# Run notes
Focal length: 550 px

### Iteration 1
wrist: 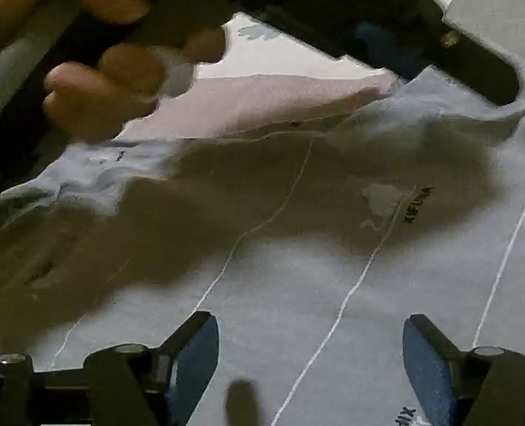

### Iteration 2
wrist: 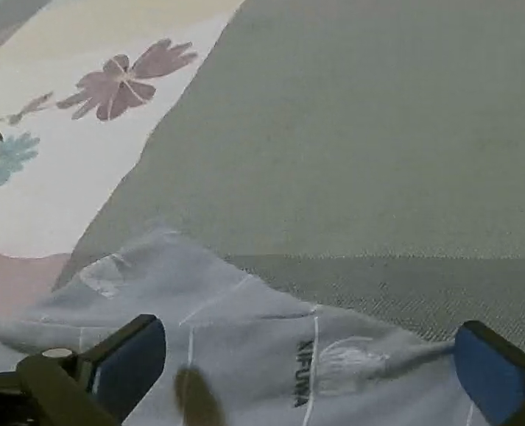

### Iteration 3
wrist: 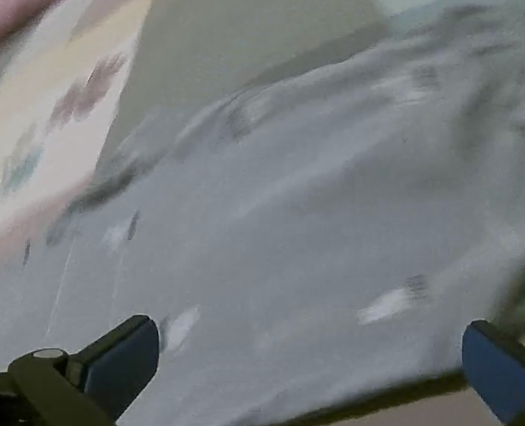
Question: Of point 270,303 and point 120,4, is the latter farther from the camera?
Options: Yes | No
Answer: Yes

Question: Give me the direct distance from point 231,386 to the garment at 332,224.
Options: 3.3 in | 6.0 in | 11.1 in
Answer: 3.3 in

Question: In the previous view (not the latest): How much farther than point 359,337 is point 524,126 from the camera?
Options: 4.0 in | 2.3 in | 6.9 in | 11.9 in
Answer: 2.3 in

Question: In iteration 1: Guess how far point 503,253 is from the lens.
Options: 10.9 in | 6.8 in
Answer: 6.8 in

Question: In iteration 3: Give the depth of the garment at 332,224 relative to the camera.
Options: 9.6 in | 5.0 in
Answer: 9.6 in

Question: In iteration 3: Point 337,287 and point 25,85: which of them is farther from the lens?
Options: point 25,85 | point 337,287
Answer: point 25,85

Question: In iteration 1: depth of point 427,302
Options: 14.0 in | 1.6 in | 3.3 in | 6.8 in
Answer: 6.8 in

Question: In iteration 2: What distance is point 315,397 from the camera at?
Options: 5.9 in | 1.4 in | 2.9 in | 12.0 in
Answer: 5.9 in

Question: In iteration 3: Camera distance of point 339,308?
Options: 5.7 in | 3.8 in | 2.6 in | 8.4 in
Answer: 8.4 in

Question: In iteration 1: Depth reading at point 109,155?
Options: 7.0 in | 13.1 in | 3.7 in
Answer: 13.1 in

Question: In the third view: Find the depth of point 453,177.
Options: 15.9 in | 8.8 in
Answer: 8.8 in

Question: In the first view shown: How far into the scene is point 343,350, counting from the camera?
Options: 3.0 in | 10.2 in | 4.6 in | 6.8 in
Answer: 6.8 in

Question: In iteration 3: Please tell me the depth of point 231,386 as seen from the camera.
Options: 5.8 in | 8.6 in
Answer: 8.6 in

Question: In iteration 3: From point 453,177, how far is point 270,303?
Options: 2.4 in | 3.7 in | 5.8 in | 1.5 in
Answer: 3.7 in

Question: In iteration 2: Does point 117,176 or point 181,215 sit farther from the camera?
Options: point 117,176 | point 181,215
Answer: point 117,176

